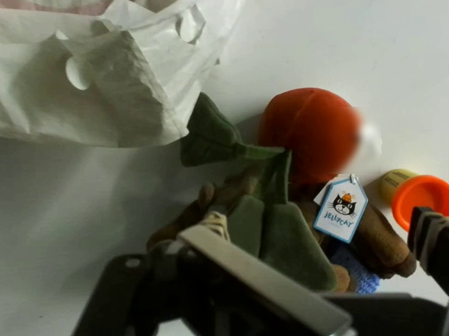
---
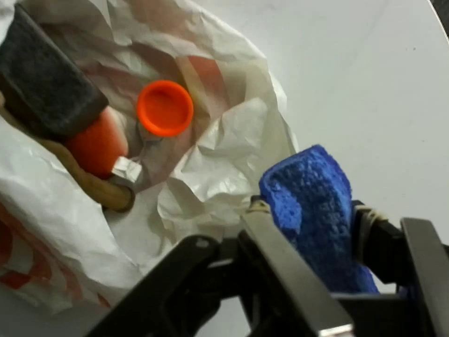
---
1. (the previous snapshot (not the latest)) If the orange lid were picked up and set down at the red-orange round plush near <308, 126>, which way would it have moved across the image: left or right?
left
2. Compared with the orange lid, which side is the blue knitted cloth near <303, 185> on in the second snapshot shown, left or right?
right
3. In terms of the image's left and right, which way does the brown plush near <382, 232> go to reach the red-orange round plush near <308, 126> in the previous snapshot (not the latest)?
left
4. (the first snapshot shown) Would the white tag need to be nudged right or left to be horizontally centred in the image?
left
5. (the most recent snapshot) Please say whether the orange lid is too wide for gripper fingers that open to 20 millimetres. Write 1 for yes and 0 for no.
1
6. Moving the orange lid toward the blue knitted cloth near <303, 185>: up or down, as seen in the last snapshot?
down
